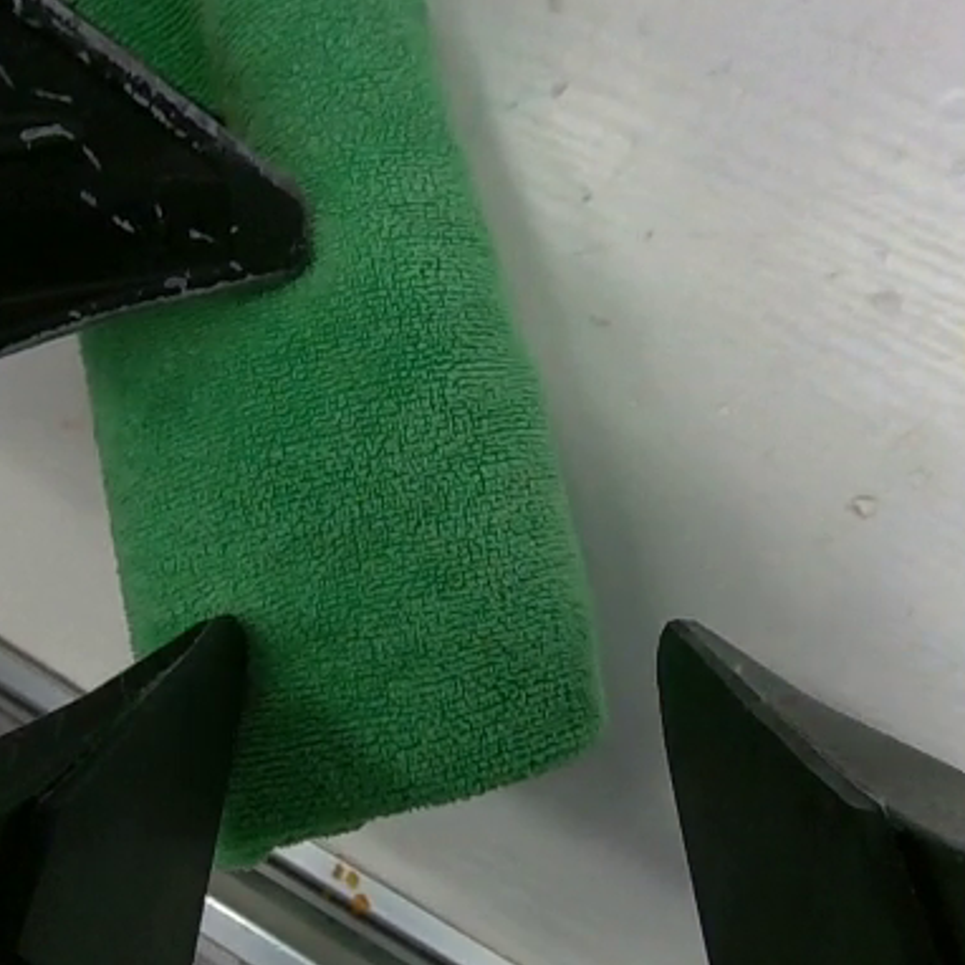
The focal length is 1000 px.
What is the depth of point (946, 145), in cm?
16.6
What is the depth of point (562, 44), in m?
0.183
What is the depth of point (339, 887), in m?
0.221
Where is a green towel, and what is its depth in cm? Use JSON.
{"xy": [327, 458], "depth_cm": 14.5}
